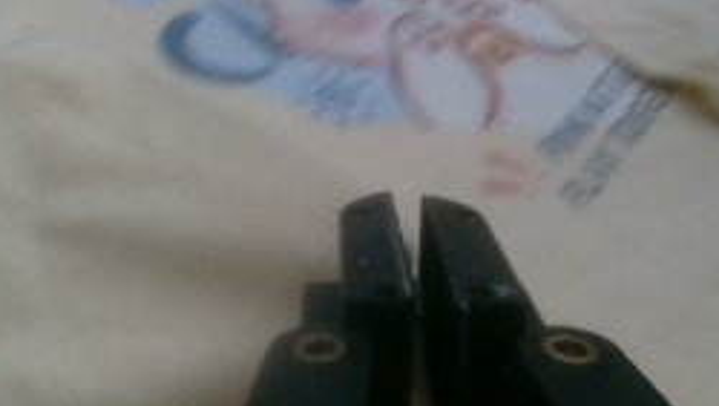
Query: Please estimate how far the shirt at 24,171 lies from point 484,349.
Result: Around 16.9 cm
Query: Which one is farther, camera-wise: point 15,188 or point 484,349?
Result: Point 15,188
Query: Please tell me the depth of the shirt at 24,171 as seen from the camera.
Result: Around 19.4 cm
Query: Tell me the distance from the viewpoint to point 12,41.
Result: Around 23.0 cm
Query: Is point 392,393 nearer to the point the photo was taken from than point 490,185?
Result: Yes
